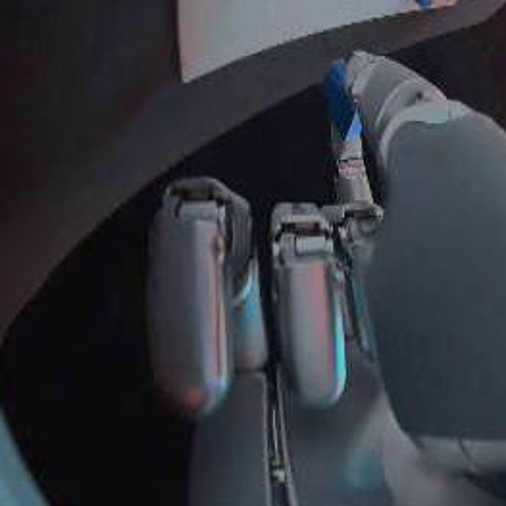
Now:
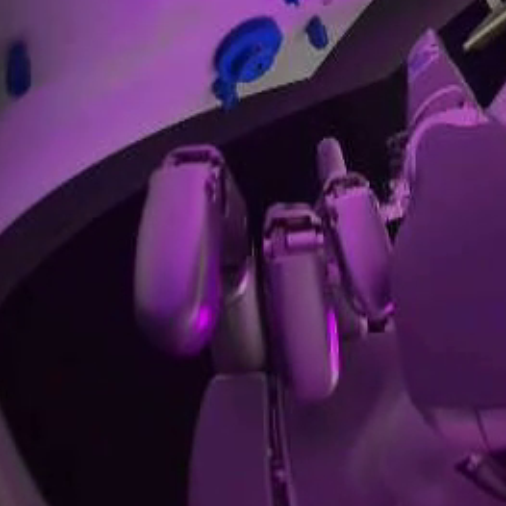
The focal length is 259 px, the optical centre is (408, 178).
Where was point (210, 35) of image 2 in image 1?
out of view
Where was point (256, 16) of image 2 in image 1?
out of view
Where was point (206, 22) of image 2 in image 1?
out of view
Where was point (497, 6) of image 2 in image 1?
out of view
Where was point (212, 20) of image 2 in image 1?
out of view
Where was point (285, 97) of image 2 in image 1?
[427, 22]
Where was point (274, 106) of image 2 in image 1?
[417, 30]
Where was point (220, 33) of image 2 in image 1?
out of view
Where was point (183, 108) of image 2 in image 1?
[385, 5]
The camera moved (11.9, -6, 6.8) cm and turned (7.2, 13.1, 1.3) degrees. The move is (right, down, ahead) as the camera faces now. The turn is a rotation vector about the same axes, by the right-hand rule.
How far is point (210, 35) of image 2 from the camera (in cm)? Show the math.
Match in image 1: out of view, so can't triangulate
Depth ≈ 14.2 cm
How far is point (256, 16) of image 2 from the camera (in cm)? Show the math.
Match in image 1: out of view, so can't triangulate
Depth ≈ 16.7 cm
